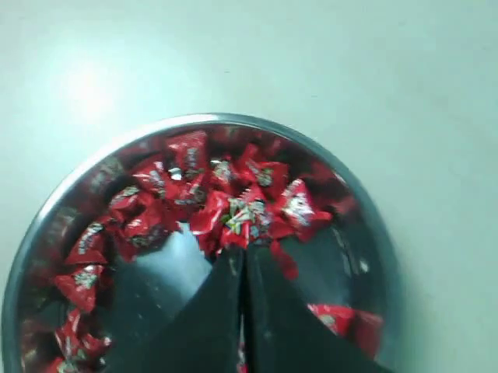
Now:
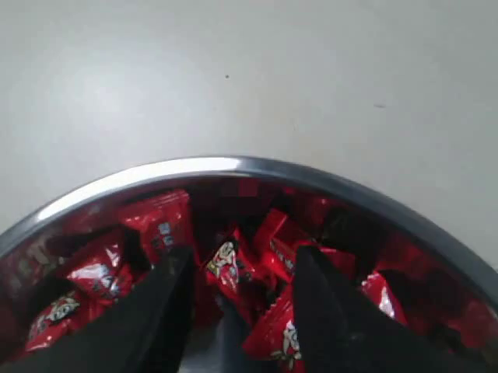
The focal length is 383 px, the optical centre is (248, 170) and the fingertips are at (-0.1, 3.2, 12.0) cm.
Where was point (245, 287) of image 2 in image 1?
[232, 182]
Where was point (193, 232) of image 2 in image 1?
[206, 154]
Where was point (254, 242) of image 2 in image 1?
[239, 160]
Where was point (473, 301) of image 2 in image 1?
[348, 195]
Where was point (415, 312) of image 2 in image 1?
[318, 199]
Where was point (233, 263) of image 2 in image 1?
[226, 170]
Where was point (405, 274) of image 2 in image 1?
[315, 180]
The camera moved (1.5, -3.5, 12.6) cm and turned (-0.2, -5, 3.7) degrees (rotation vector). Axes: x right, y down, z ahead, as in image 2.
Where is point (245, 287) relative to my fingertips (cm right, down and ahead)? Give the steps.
In image 1: (232, 182)
Lens distortion: small
With the camera's turn undone = (232, 182) rotated by (0.2, 5, -3.7) degrees = (266, 181)
Disparity in y = 181 - 287 = -106 px
Pixels from centre = 181 - 170 = 11 px
Depth = (focal length · move down - pixels from centre · move ahead) / disparity = (383 · (-3.5) - 11 · 12.6) / (-106) = (-1340.5 - 138.6) / (-106) = -1479.1 / (-106) = 14.0 cm
Right of the camera = (x - centre x) · depth / focal length = (245 - 248) · 14.0 / 383 = -0.1 cm
Down from the camera = (y - centre y) · depth / focal length = (287 - 170) · 14.0 / 383 = 4.3 cm
From the fingertips = (right, down, depth) - fingertips = (-0.1, 4.3, 14.0) - (-0.1, 3.2, 12.0) = (0.0, 1.1, 2.0) cm
Between the fingers? maybe
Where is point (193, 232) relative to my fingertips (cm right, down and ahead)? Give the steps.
In image 1: (206, 154)
Lens distortion: small
With the camera's turn undone = (206, 154) rotated by (0.2, 5, -3.7) degrees = (239, 154)
Disparity in y = 154 - 232 = -78 px
Pixels from centre = 154 - 170 = -16 px
Depth = (focal length · move down - pixels from centre · move ahead) / disparity = (383 · (-3.5) - (-16) · 12.6) / (-78) = (-1340.5 - (-201.6)) / (-78) = -1138.9 / (-78) = 14.6 cm
Right of the camera = (x - centre x) · depth / focal length = (193 - 248) · 14.6 / 383 = -2.1 cm
Down from the camera = (y - centre y) · depth / focal length = (232 - 170) · 14.6 / 383 = 2.4 cm
From the fingertips = (right, down, depth) - fingertips = (-2.1, 2.4, 14.6) - (-0.1, 3.2, 12.0) = (-2.0, -0.8, 2.6) cm
Between the fingers? no
